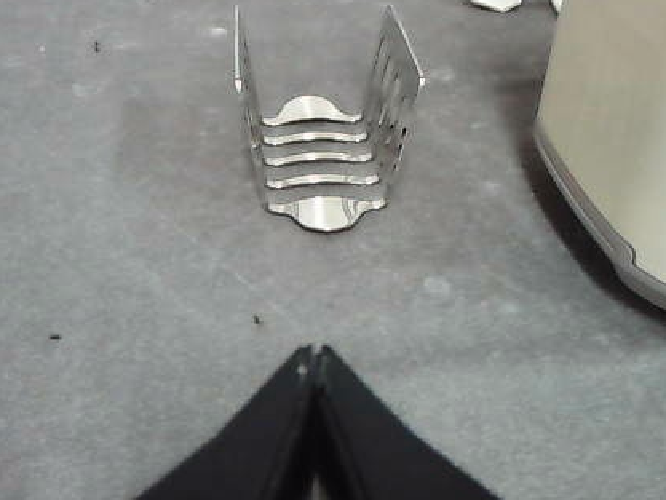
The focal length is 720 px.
the spot at (x=443, y=304) distance from the rack at (x=323, y=150) ... 12cm
est. distance the spot at (x=241, y=219) to the spot at (x=39, y=16) ... 27cm
the spot at (x=264, y=273) range from camera ... 29cm
